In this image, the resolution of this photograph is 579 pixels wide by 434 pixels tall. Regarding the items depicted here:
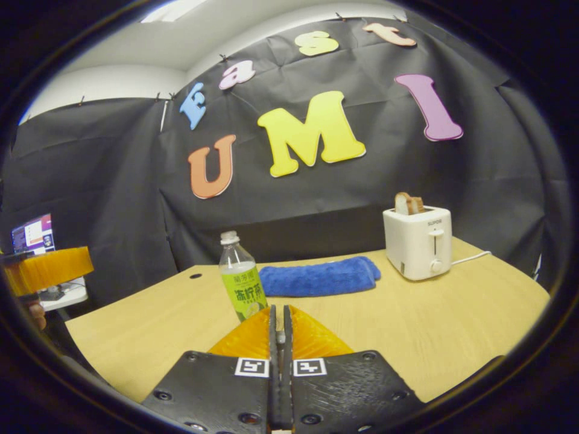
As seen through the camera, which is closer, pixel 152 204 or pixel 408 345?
pixel 408 345

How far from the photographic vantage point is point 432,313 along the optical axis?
0.240 meters

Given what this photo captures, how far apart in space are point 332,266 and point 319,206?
241 mm

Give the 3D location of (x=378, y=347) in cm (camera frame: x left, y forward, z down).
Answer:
(-13.8, 21.0, 21.2)

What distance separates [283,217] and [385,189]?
0.390 metres

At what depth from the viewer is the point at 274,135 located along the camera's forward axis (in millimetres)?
723

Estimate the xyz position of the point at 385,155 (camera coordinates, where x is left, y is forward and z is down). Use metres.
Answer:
(-0.307, 0.558, -0.229)

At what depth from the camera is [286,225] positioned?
0.762 metres

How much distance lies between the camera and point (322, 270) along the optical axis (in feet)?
1.843

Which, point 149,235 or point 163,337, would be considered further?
point 149,235

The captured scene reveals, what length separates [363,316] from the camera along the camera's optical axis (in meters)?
0.308

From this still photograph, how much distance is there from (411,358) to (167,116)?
160.8 cm

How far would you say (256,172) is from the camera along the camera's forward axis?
2.586 feet

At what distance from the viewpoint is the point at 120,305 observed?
1.480 feet

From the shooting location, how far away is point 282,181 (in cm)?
74.6

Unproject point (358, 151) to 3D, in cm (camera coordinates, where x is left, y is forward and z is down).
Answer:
(-22.8, 59.9, -24.8)

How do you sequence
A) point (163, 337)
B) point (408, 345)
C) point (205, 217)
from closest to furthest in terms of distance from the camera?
1. point (408, 345)
2. point (163, 337)
3. point (205, 217)

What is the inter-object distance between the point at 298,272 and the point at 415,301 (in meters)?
0.363

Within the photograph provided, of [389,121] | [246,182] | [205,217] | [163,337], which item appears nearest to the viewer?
[163,337]

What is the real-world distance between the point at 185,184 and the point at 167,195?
0.152 meters

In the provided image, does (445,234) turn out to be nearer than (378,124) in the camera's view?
Yes

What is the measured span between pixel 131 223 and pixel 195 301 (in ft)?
2.408

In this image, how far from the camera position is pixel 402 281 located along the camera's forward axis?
396 mm
